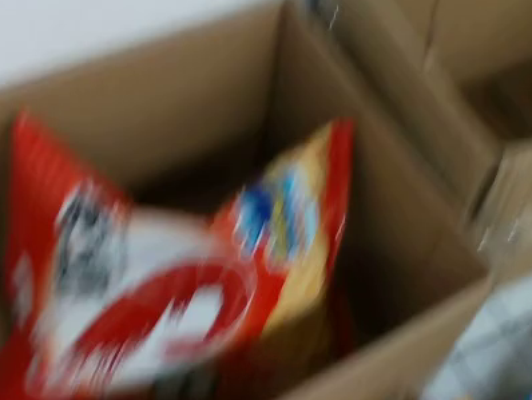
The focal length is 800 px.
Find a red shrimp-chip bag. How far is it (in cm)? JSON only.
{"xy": [128, 296], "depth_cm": 39.9}
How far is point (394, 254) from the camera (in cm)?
48.1
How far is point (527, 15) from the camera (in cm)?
63.2
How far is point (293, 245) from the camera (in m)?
0.434
